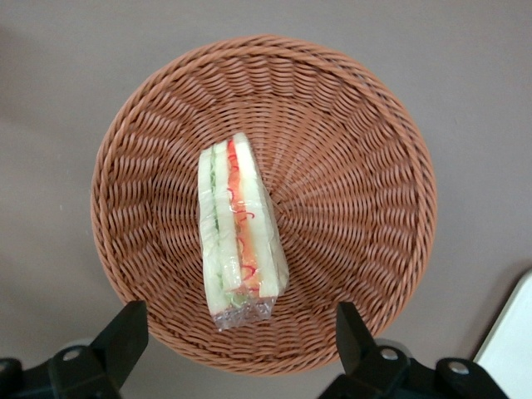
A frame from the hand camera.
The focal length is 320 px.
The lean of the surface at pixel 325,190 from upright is 88°.
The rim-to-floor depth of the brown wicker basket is 44 millimeters.
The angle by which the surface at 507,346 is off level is 0°.
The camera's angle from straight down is 9°.
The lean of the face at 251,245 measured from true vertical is 46°.
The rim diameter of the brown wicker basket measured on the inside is 275 millimeters.
